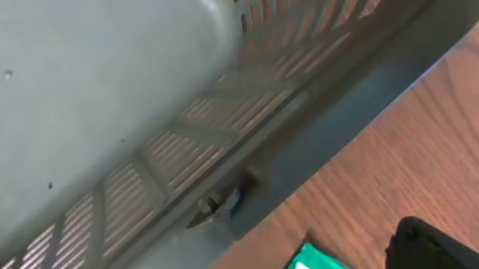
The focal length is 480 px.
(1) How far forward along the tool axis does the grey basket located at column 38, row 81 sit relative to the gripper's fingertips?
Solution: 0.290 m.
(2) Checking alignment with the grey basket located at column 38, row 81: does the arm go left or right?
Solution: Left.
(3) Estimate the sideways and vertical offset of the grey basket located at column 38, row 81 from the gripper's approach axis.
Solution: Left: 0.121 m / down: 0.112 m.
